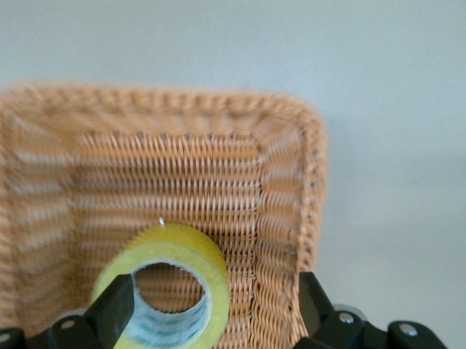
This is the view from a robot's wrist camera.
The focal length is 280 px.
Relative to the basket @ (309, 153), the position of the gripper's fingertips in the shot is lower.
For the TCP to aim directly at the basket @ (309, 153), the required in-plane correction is 6.4 centimeters right and 7.1 centimeters up.
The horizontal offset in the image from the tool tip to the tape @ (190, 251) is 2.3 centimeters left.
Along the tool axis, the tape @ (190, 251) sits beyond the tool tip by 5.5 centimeters.
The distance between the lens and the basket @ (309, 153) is 20.0 centimeters.
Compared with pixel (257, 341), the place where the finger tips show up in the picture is higher.
